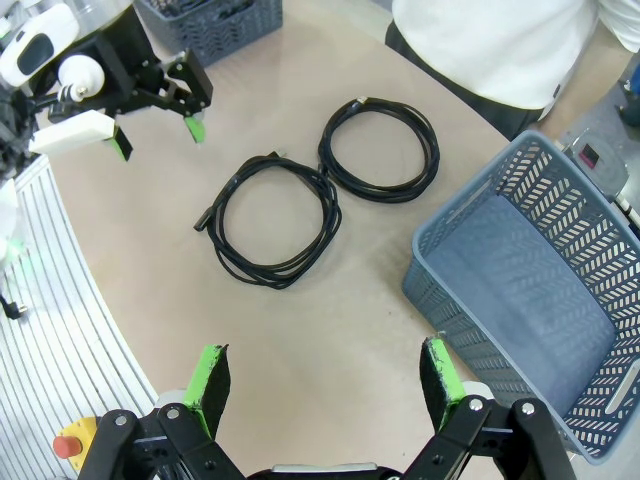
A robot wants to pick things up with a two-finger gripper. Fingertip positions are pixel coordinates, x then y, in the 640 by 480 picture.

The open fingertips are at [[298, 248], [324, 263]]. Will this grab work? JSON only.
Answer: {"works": true}

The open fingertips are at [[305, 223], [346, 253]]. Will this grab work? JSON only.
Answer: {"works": true}

